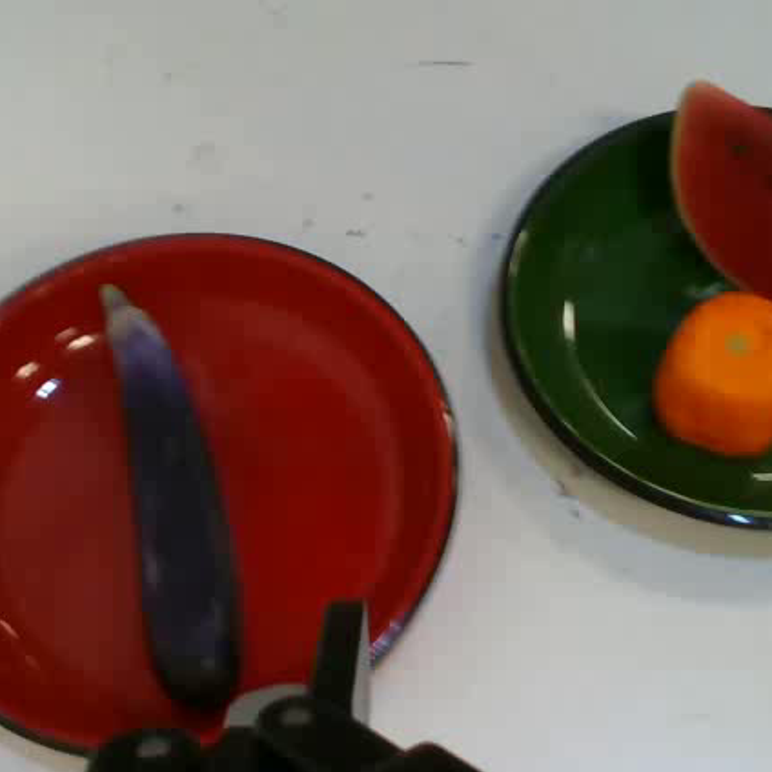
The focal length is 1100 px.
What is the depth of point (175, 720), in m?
0.44
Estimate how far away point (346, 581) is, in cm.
47.0
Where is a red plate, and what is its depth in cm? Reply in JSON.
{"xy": [317, 390], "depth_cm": 51.2}
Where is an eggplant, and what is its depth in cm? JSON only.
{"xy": [179, 510], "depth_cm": 45.5}
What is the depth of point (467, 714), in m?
0.45
